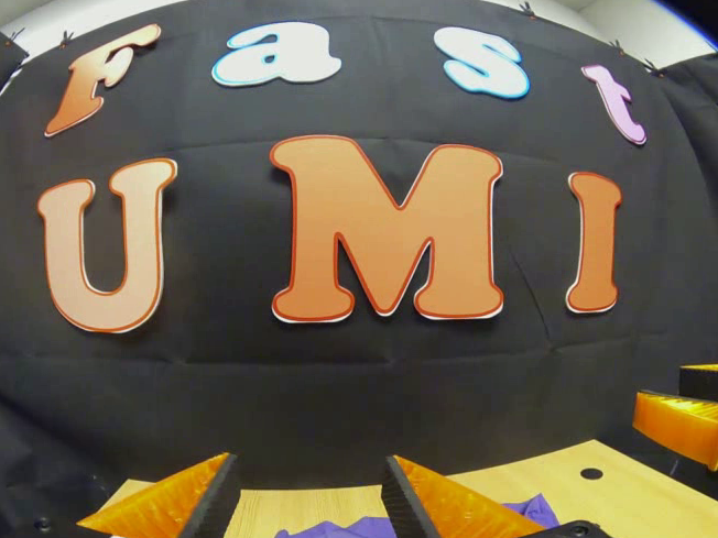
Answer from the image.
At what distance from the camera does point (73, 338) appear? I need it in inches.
19.0
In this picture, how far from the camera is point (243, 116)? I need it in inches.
21.4
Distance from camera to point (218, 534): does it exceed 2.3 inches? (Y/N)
Y
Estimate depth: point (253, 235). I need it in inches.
20.6
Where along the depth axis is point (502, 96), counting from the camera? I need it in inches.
23.5
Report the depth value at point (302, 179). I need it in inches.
20.6
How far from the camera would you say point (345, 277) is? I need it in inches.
21.0
